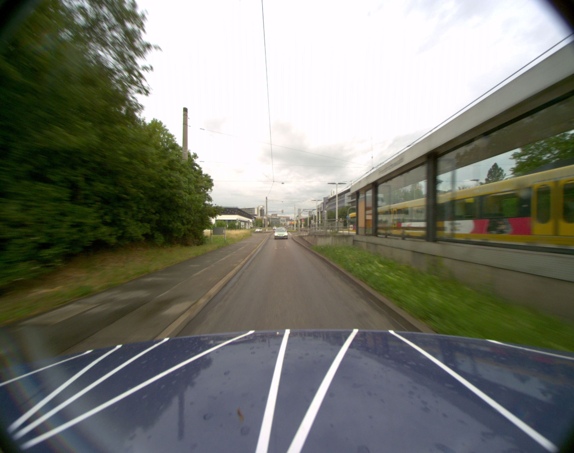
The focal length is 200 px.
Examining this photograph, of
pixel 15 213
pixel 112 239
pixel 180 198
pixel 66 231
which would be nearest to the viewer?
pixel 15 213

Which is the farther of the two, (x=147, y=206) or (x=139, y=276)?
(x=147, y=206)

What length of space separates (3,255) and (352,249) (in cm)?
1070

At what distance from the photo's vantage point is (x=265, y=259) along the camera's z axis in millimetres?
10517

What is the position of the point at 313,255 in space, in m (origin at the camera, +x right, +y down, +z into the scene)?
(1.36, 1.43, 10.88)

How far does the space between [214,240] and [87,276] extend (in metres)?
14.1

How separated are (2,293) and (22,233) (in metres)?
1.13

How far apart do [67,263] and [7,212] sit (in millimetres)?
2984

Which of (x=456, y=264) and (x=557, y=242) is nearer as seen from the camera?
(x=456, y=264)

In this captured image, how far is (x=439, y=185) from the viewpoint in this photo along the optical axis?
501 centimetres

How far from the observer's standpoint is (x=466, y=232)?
10.7 meters

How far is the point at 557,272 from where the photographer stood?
2593 mm

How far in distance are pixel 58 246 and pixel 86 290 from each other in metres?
1.15

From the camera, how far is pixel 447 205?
4.82m

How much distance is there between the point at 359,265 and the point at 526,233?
7281mm

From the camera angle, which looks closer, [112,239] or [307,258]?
[112,239]

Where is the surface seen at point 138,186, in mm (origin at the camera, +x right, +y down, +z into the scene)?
(-4753, -1348, 6410)

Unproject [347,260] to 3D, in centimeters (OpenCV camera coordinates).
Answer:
(217, 114, 739)

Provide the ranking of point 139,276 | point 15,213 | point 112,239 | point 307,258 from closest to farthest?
1. point 15,213
2. point 139,276
3. point 112,239
4. point 307,258

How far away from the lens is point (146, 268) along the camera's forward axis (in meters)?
7.24

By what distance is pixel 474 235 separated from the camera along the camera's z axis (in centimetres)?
1013

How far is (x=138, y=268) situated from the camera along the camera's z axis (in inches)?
285

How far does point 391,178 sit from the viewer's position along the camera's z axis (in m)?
7.20
